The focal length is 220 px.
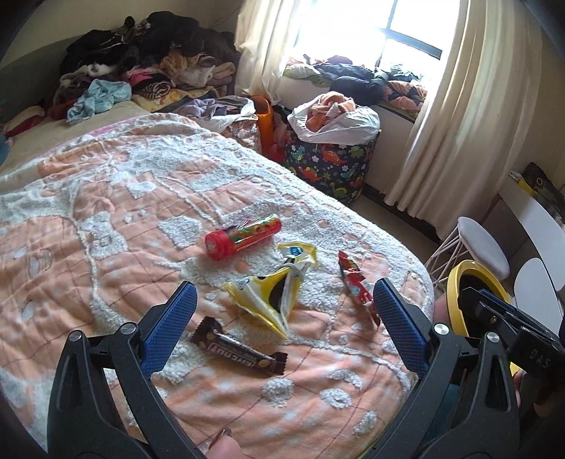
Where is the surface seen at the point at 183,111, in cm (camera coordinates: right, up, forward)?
(-60.0, 69.2, 109.7)

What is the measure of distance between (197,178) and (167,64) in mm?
1334

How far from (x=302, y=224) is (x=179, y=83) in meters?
1.527

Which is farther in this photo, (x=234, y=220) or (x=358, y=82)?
(x=358, y=82)

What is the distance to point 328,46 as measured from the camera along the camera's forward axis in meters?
1.517

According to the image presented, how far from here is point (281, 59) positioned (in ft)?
4.131

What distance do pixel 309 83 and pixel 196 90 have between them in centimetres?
83.4

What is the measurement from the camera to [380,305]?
3.83 inches

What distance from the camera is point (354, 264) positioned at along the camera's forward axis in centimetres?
25.8

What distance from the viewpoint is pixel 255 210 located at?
0.989 feet

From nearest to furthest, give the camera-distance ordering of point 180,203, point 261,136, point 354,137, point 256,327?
point 256,327 < point 180,203 < point 354,137 < point 261,136

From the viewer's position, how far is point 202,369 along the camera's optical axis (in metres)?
0.140

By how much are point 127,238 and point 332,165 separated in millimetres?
1028

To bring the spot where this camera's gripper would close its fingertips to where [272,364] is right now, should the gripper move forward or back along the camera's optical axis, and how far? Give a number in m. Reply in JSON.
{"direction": "forward", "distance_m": 0.023}

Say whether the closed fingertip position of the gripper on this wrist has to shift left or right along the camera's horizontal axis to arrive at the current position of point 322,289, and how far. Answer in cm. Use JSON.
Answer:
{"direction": "right", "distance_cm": 4.5}

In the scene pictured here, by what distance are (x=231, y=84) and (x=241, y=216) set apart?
163.9cm

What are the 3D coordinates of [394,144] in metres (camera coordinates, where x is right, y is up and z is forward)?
(0.712, 0.508, 1.180)

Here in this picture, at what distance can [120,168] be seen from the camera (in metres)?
0.319

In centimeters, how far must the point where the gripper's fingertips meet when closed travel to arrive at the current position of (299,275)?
9.4

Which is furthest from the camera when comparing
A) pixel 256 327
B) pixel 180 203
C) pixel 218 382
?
pixel 180 203

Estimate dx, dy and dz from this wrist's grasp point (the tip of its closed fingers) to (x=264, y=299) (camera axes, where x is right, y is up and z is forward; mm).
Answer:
(-16, -35, 66)

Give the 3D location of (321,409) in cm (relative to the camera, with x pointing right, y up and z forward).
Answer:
(3.3, -15.2, 12.9)

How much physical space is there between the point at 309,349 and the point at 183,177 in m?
0.314

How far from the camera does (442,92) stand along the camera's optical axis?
0.760 meters

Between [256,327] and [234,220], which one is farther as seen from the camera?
[234,220]

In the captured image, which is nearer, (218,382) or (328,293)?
(218,382)

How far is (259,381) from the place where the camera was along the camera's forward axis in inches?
5.65
